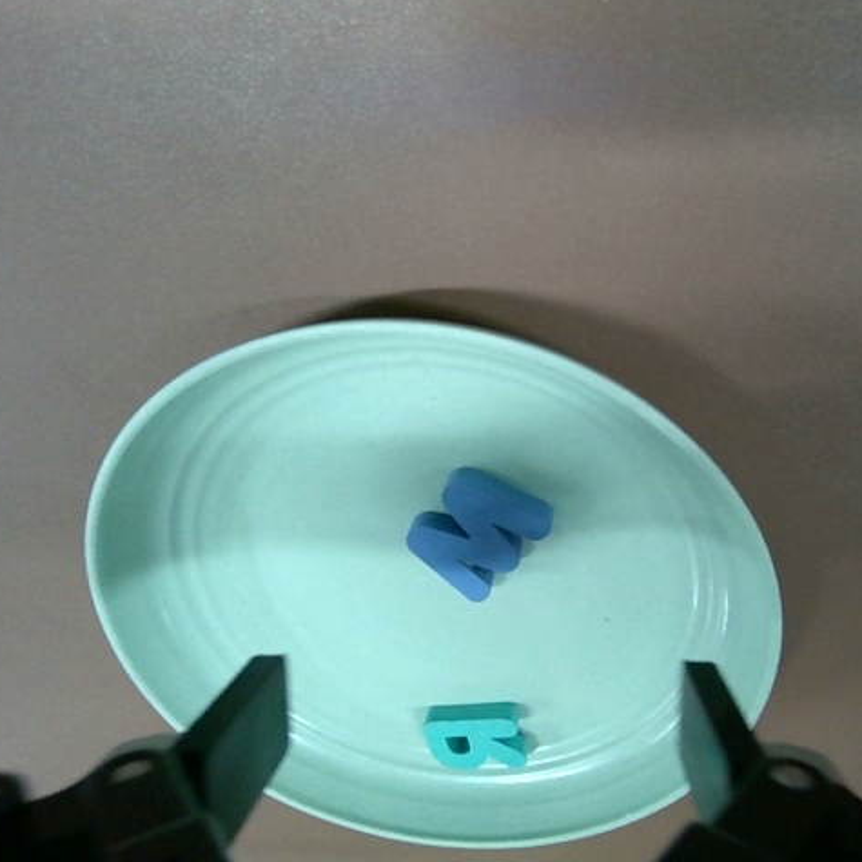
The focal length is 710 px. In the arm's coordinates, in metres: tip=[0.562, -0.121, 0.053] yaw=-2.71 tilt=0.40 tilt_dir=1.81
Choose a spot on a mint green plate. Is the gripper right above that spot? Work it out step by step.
Mint green plate: at (256, 499)
Where the gripper would land: (507, 566)
Offset right in the image ≈ -0.077 m
Offset up in the image ≈ 0.015 m
Image right, in the arm's axes = (cos(yaw), sin(yaw)) = (cos(-2.71), sin(-2.71)) = (-0.908, -0.418)
Image up, in the arm's axes = (-sin(yaw), cos(yaw)) = (0.418, -0.908)
Move = offset right * image right + offset up * image up = -0.077 * (-0.908, -0.418) + 0.015 * (0.418, -0.908) = (0.076, 0.019) m
Target = tip + move = (0.562, -0.121) + (0.076, 0.019) = (0.638, -0.102) m
Distance to move = sqrt(0.076^2 + 0.019^2) = 0.078 m
Lined up (within 0.02 m)? 0.078 >= 0.02, so no
